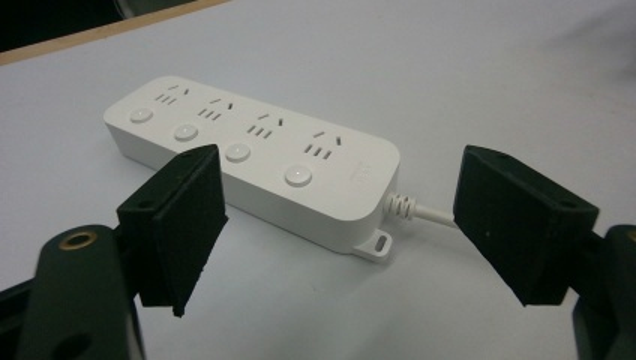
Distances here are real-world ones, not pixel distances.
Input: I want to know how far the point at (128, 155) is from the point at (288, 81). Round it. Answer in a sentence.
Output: The distance separating the point at (128, 155) and the point at (288, 81) is roughly 0.15 metres.
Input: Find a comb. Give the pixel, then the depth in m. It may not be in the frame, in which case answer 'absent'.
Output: absent
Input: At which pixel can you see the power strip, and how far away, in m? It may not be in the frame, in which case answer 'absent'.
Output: (251, 161), 0.19 metres
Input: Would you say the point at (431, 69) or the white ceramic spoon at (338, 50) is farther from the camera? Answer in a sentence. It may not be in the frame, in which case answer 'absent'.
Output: absent
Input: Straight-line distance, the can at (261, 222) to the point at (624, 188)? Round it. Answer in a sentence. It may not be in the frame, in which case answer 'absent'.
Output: absent
